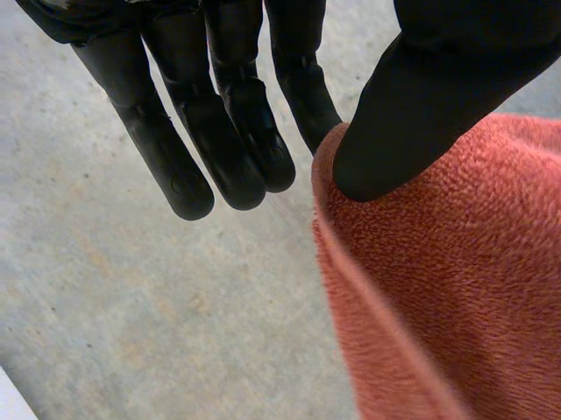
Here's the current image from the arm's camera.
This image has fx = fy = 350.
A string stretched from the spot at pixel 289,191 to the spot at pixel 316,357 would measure 35.0 centimeters.
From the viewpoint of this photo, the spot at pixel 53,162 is 68.2 centimeters away.
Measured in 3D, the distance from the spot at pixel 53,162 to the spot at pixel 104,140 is 10.6 centimeters.
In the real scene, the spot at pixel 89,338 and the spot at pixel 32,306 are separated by 11.7 centimeters, point to point.
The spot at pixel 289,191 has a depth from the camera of 75.5 centimeters.
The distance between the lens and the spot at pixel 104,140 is 70.9 centimeters.
